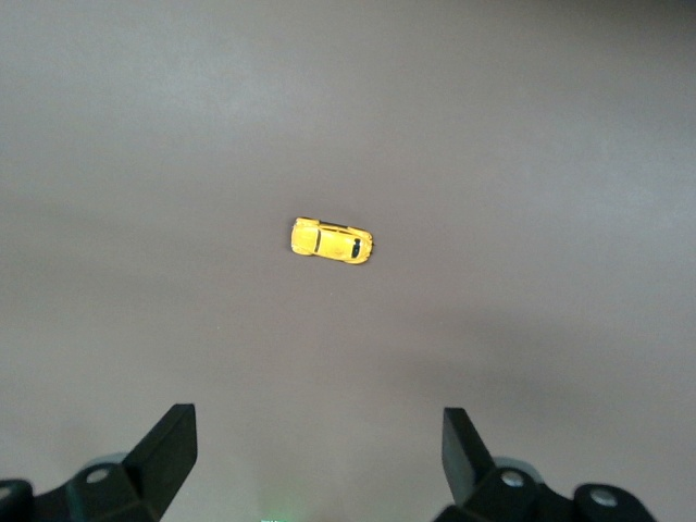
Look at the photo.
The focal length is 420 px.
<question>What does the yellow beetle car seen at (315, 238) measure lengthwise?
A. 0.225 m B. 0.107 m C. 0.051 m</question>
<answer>B</answer>
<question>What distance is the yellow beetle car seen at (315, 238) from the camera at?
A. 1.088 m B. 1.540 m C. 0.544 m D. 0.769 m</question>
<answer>C</answer>
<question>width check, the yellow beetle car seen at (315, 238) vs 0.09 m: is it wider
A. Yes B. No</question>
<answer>B</answer>
